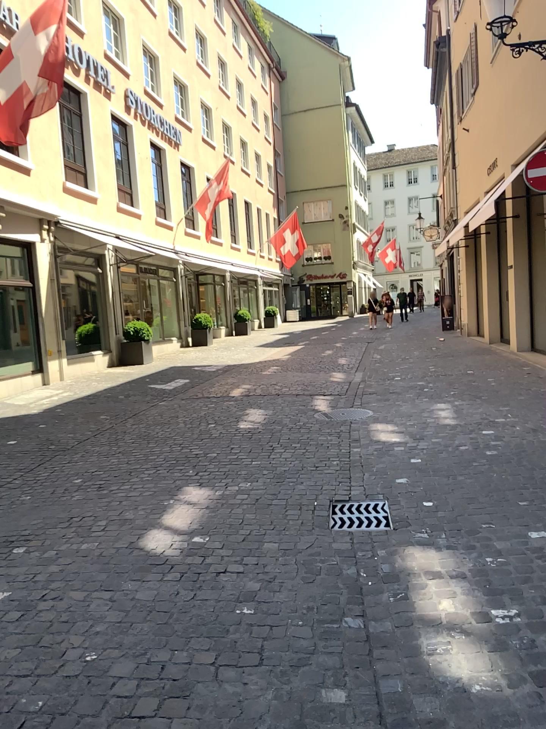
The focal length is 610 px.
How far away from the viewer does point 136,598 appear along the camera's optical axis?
2.82 metres

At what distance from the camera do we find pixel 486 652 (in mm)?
2252

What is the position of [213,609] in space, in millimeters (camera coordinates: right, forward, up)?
(-268, 2680, -1089)

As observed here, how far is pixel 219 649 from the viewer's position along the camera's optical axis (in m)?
2.37

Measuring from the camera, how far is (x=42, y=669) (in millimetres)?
2281

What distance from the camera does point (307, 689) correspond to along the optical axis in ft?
6.93

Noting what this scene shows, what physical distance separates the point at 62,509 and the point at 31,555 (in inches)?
29.7

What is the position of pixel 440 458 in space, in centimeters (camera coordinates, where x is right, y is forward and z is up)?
(134, 487, -77)

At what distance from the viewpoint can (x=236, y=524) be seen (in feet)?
12.3

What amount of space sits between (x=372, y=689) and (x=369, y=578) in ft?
2.82

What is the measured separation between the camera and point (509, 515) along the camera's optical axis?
3602mm

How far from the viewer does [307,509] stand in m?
3.97

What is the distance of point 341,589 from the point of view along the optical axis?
284 centimetres

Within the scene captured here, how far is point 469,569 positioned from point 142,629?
1.56 metres

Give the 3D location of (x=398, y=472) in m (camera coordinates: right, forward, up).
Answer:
(0.95, 4.64, -0.84)
